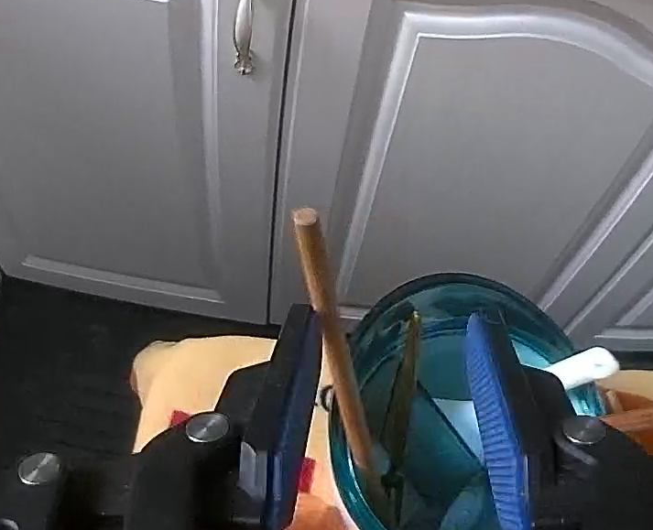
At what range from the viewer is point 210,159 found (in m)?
0.55

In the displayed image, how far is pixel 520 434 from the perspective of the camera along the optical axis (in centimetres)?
8.3

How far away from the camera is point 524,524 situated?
7.1 centimetres

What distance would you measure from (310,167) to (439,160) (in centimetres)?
12.6

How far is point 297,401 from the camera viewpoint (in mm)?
96

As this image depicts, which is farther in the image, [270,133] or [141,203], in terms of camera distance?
[141,203]

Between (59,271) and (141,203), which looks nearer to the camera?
(141,203)

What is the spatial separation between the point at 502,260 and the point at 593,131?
0.23m

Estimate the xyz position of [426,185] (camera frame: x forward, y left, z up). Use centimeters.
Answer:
(56.1, -10.1, 8.0)

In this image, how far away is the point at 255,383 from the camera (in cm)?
9.9

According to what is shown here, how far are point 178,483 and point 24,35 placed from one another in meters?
0.50

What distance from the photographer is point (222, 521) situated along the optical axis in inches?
2.92

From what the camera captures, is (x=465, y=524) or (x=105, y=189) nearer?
(x=465, y=524)

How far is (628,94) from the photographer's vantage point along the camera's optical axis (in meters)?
0.43

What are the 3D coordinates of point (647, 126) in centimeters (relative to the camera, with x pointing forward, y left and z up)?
(46.4, -30.6, 12.6)

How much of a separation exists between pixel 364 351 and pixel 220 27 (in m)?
0.32

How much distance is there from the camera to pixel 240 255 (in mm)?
699

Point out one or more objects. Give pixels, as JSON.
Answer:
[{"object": "blue glass cup", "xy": [473, 436]}, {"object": "wooden chopstick", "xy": [335, 344]}]
